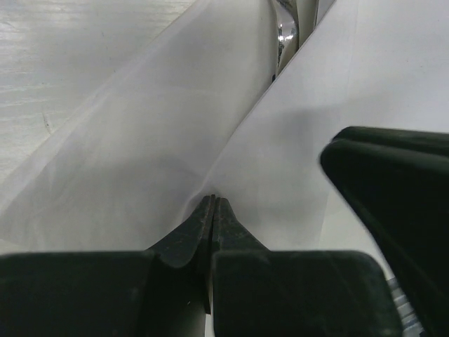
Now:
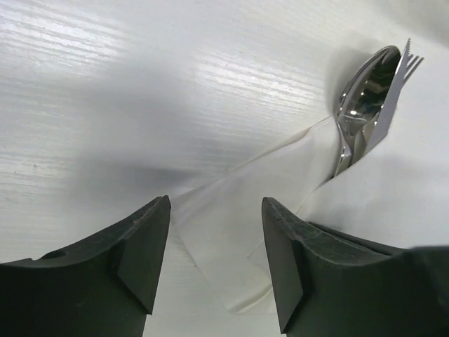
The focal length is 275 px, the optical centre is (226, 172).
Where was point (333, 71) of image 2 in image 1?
out of view
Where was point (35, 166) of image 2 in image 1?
out of view
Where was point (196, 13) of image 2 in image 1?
out of view
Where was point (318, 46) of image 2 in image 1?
out of view
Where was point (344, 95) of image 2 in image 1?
out of view
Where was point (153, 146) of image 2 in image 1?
out of view
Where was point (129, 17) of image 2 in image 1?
out of view
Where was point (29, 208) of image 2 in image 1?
out of view
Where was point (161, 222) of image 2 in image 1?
on the gripper
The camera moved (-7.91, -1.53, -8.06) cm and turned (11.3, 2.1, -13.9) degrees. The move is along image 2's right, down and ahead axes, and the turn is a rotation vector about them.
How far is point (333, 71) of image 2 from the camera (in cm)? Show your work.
Same point in image 1: out of view, so can't triangulate
Depth by eye ≈ 19.9 cm
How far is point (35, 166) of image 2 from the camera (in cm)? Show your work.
Same point in image 1: out of view, so can't triangulate
Depth by eye ≈ 15.0 cm
